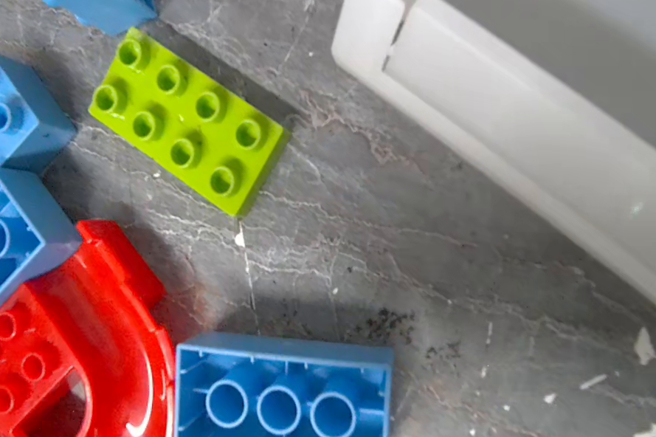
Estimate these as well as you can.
If a vertical crop line were drawn between the blue brick at pixel column 7, row 236 and the blue lego at pixel column 277, row 402, which side, right or left, should you keep to retain the blue brick at pixel column 7, row 236?
A: right
B: left
=> B: left
If the blue lego at pixel column 277, row 402 is dragged toward the lime green lego at pixel column 159, row 104, which side of the blue lego at pixel column 277, row 402 trails, left or right?
A: right
B: left
=> A: right
Using column numbers that increase to the right, is the column of the lime green lego at pixel column 159, row 104 the smaller number compared with the blue brick at pixel column 7, row 236?
A: yes
B: no
=> B: no
